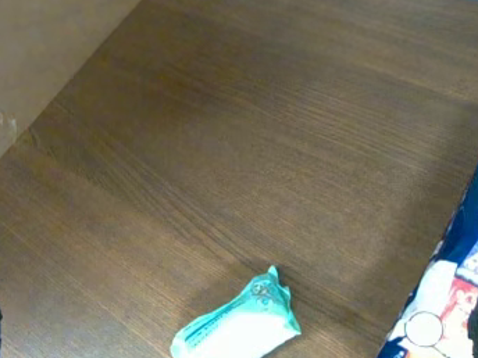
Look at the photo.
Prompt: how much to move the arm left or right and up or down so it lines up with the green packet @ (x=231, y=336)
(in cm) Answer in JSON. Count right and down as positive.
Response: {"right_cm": -2, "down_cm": 23}

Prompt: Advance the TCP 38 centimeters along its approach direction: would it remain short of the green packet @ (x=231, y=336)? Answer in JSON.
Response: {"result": false}

